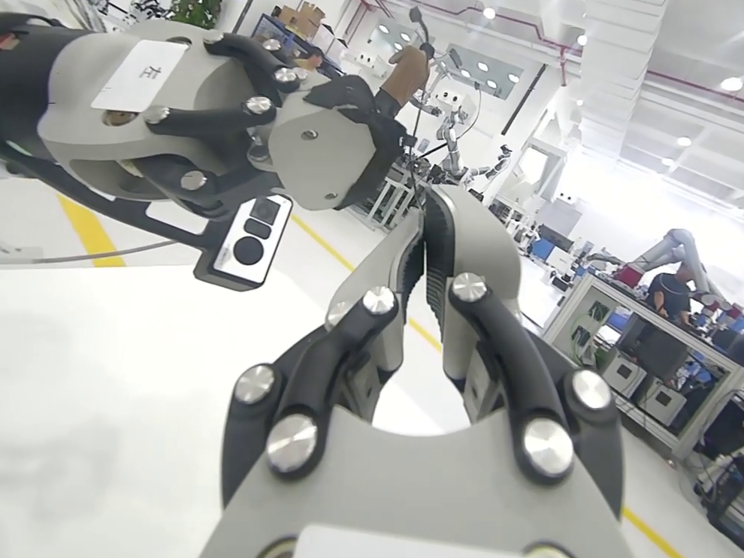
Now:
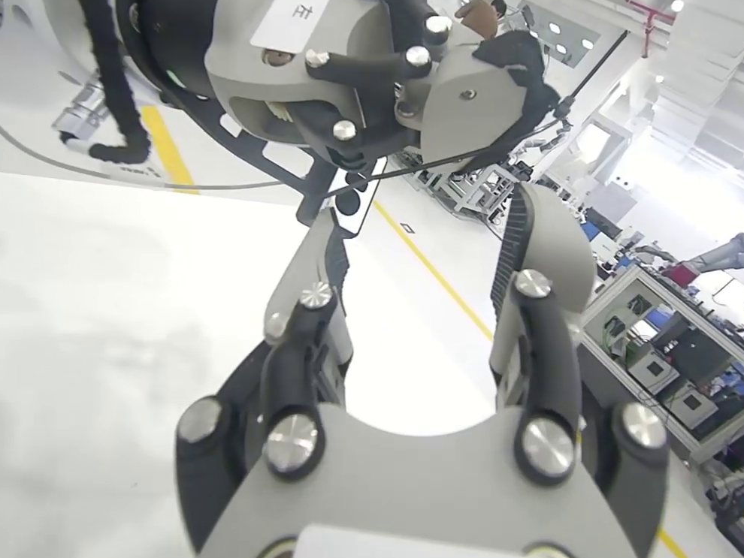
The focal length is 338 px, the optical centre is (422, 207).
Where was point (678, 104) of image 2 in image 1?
[599, 123]
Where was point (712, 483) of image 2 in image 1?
[697, 477]
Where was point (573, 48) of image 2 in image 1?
[502, 82]
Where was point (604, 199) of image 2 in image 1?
[553, 215]
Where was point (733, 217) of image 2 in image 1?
[667, 216]
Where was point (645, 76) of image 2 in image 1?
[567, 102]
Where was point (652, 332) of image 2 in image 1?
[616, 335]
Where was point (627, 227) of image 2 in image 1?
[577, 239]
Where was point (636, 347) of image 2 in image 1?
[604, 353]
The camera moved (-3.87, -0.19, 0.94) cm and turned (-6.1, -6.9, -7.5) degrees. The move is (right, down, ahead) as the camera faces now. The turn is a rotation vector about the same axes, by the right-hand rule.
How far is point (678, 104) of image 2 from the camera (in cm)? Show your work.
Same point in image 1: (599, 123)
Lens distortion: small
Without the rotation = (599, 123) rotated by (6.1, 6.9, 7.5) degrees = (675, 105)
Parallax in x = 675 - 678 = -3 px, too small to triangulate
Estimated depth ≈ 574.6 cm
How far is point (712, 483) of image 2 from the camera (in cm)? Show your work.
Same point in image 1: (697, 477)
Lens distortion: small
Without the rotation = (697, 477) rotated by (6.1, 6.9, 7.5) degrees = (706, 481)
Parallax in x = 706 - 712 = -6 px, too small to triangulate
Estimated depth ≈ 239.6 cm
